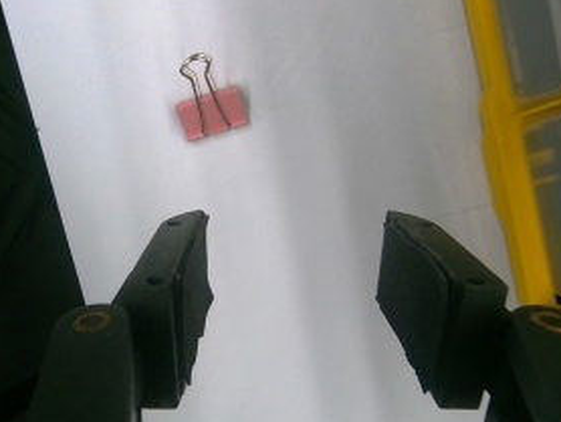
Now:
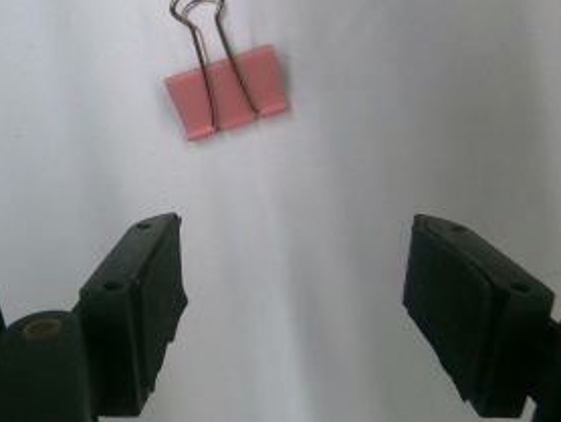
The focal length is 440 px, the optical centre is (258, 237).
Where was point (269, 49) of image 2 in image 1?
[237, 88]
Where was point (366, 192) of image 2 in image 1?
[296, 174]
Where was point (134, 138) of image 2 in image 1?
[154, 139]
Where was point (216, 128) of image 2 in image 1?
[205, 134]
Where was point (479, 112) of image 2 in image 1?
[364, 126]
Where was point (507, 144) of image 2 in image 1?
[380, 145]
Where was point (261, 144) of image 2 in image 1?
[232, 144]
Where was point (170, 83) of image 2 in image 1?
[177, 107]
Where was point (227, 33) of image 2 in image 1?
[211, 79]
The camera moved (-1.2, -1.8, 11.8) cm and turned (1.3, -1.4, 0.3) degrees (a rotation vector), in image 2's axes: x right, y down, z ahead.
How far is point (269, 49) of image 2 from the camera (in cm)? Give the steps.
Same point in image 1: (237, 88)
Lens distortion: small
Corrected for the turn = (237, 88) rotated by (-1.3, 1.4, -0.3) degrees = (247, 99)
Disparity in y = 99 - 49 = 50 px
Pixels from centre = 99 - 237 = -138 px
Depth = (focal length × move down - pixels from centre × move ahead) / disparity = (440 × (-1.8) - (-138) × 11.8) / 50 = (-792 - (-1628.4)) / 50 = 836.4 / 50 = 16.7 cm
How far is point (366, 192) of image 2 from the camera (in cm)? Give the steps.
Same point in image 1: (296, 174)
Lens distortion: small
Corrected for the turn = (296, 174) rotated by (-1.3, 1.4, -0.3) degrees = (306, 184)
Disparity in x = 306 - 366 = -60 px
Pixels from centre = 306 - 258 = 48 px
Depth = (focal length × move right - pixels from centre × move ahead) / disparity = (440 × (-1.2) - 48 × 11.8) / (-60) = (-528 - 566.4) / (-60) = -1094.4 / (-60) = 18.2 cm
